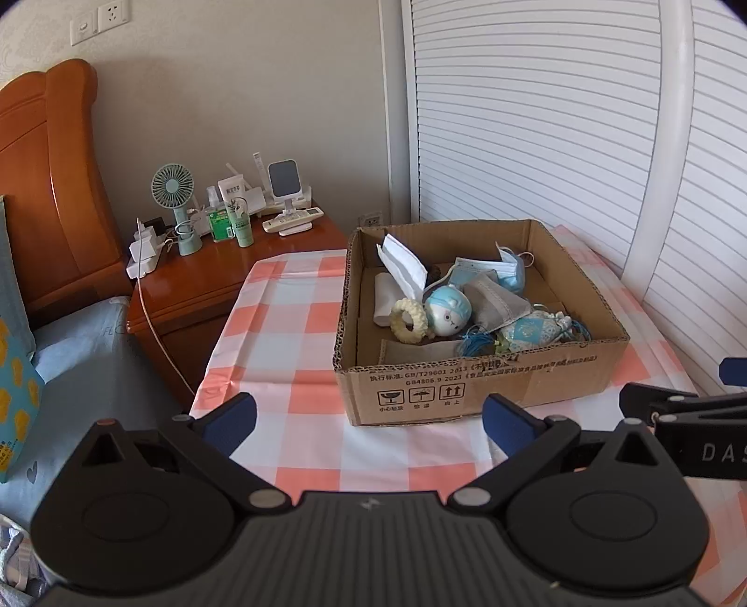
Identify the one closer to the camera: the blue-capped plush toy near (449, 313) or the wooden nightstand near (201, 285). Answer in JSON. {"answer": "blue-capped plush toy"}
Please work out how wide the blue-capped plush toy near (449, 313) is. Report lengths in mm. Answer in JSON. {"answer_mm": 44}
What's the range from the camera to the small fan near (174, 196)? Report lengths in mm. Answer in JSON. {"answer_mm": 659}
